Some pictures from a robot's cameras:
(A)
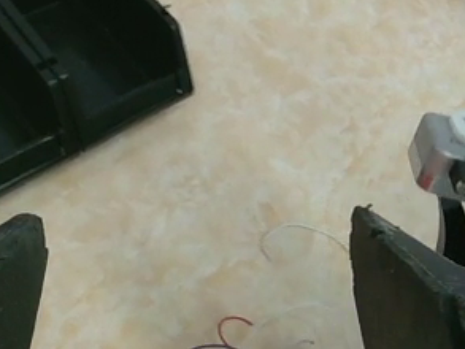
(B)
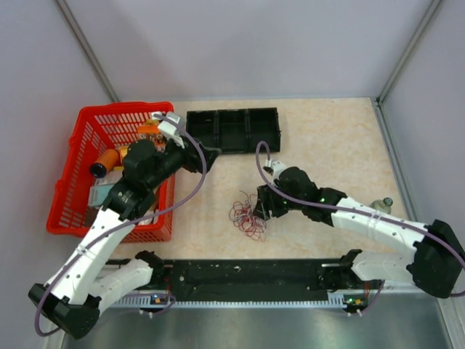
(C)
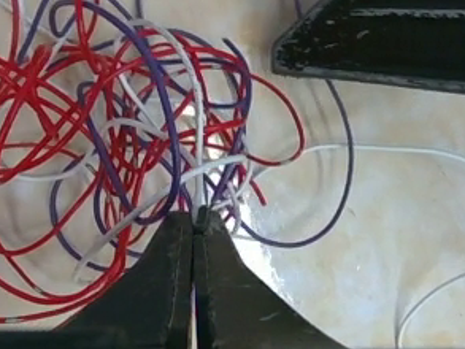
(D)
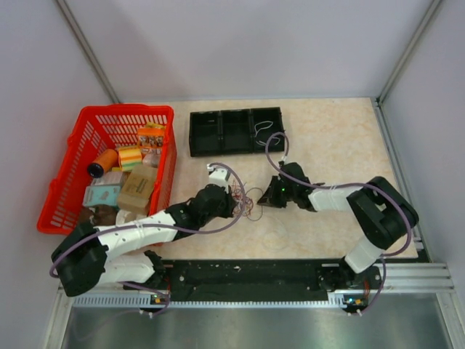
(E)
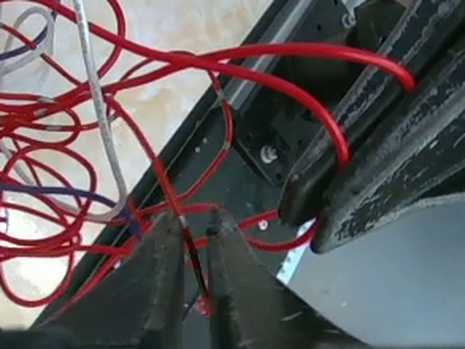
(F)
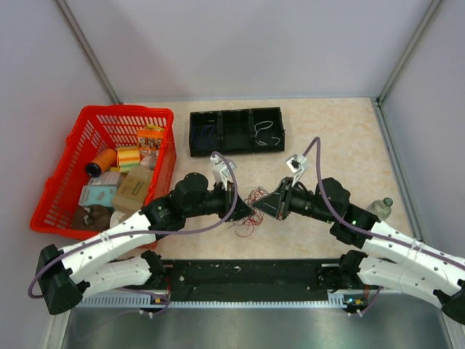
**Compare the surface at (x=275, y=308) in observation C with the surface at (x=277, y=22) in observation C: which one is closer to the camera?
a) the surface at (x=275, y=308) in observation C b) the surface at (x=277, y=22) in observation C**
a)

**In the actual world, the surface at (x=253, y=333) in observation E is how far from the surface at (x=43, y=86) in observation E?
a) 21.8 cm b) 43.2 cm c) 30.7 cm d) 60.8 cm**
c)

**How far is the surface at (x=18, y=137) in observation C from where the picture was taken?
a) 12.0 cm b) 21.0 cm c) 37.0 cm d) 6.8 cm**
b)

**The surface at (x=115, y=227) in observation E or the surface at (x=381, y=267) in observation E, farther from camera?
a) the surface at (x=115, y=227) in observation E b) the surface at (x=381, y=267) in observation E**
b)

